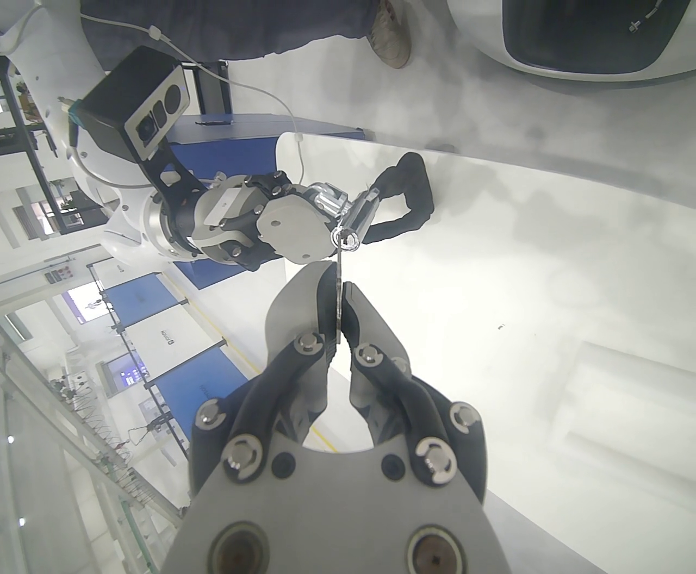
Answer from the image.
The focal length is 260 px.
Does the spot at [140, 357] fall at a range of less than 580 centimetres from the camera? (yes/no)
yes

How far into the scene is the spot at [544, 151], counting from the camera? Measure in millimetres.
about 713 millimetres

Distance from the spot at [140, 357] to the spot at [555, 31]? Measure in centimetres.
about 497.1 centimetres

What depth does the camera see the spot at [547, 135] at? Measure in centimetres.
about 69.2 centimetres

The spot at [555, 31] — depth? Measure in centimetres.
about 44.8 centimetres

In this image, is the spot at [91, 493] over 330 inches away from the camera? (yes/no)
no

